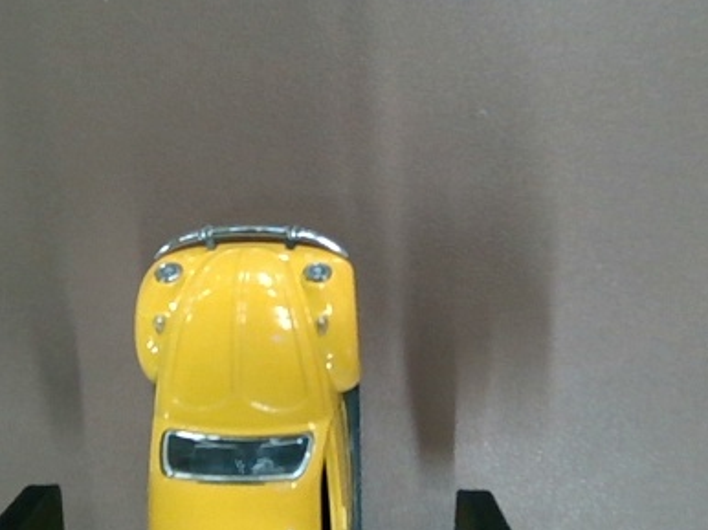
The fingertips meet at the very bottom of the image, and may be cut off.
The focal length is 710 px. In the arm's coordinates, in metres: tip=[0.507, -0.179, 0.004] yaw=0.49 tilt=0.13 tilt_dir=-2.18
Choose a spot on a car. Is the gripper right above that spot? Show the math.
Car: pixel (254, 470)
Going straight down, the gripper lands at: (265, 508)
Offset right in the image ≈ 0.003 m
Offset up in the image ≈ 0.022 m
Image right, in the arm's axes = (cos(yaw), sin(yaw)) = (cos(0.49), sin(0.49)) = (0.882, 0.471)
Image up, in the arm's axes = (-sin(yaw), cos(yaw)) = (-0.471, 0.882)
Move = offset right × image right + offset up × image up = 0.003 × (0.882, 0.471) + 0.022 × (-0.471, 0.882) = (-0.008, 0.021) m
Goal = tip + move = (0.507, -0.179) + (-0.008, 0.021) = (0.499, -0.158) m
Length of the move = √((-0.008)² + 0.021²) = 0.022 m
Lined up (within 0.02 m)? 0.022 ≥ 0.02, so no
